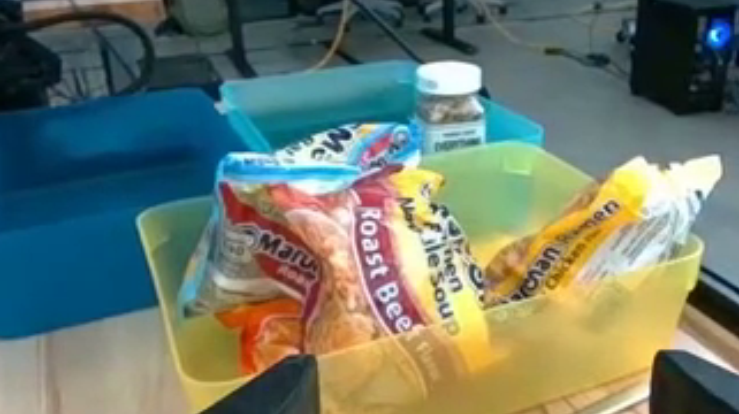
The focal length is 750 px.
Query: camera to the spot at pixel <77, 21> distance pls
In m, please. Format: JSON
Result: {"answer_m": 1.56}
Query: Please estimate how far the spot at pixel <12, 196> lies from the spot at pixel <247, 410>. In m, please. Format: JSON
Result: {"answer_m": 0.60}
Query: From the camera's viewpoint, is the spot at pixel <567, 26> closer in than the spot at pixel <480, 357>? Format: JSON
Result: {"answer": false}
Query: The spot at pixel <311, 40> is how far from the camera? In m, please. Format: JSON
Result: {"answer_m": 4.53}
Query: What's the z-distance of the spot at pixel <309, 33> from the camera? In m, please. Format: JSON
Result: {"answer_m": 4.65}
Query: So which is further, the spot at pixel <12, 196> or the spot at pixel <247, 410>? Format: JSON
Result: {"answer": "spot at pixel <12, 196>"}
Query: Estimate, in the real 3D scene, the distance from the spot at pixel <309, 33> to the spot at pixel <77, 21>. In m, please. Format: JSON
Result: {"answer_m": 3.17}
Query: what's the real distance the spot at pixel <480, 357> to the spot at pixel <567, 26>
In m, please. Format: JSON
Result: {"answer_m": 4.70}
